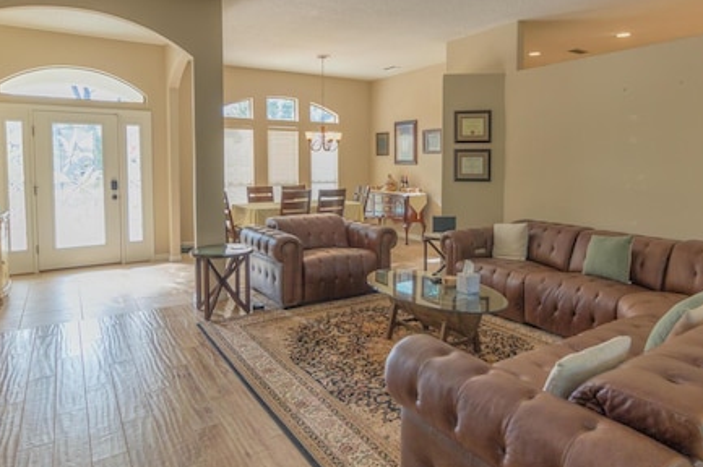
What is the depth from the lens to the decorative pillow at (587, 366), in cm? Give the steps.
Opposite edges: (544, 391), (629, 336)
Actual size across the view ~ 32.2 cm
Size in pixels = sqrt((629 - 544)**2 + (391 - 336)**2) = 101 px
Focal length ~ 480 px
Depth = focal length * actual size / size in pixels = 480 * 32.2 / 101 = 153.0 cm
